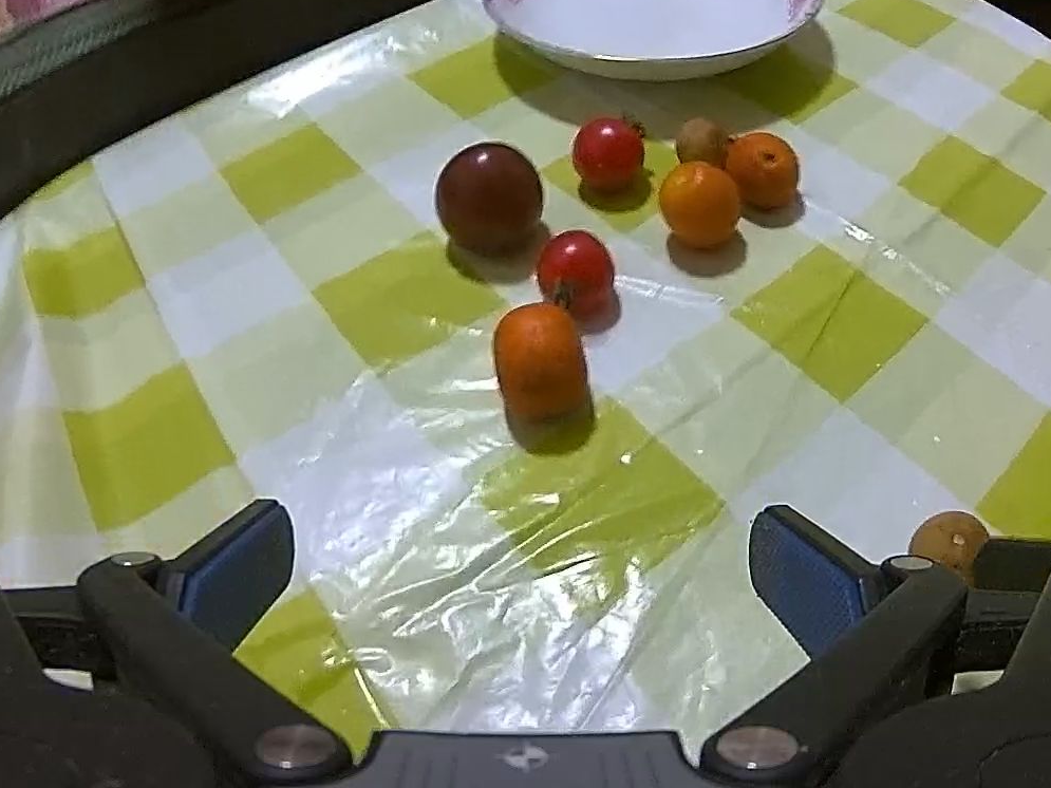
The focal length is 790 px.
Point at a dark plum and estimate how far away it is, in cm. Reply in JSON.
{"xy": [488, 197], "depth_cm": 29.2}
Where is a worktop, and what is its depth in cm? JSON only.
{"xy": [1045, 274], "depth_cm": 27.1}
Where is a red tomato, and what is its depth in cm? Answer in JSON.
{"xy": [576, 274], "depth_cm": 27.4}
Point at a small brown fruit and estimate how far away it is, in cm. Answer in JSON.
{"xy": [700, 141], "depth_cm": 32.0}
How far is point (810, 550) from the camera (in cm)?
11.4
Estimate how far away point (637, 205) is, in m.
0.325
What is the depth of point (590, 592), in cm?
21.3
